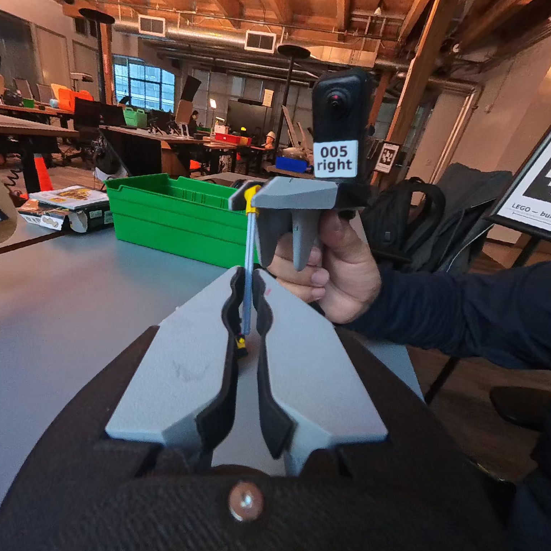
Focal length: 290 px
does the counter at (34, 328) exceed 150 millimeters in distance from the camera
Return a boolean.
true
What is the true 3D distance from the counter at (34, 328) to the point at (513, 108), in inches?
257.6 inches
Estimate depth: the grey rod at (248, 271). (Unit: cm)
13.5 centimeters
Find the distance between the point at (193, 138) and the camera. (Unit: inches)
142.9 inches
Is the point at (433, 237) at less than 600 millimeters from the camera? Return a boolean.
false
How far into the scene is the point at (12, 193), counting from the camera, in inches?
76.3 inches
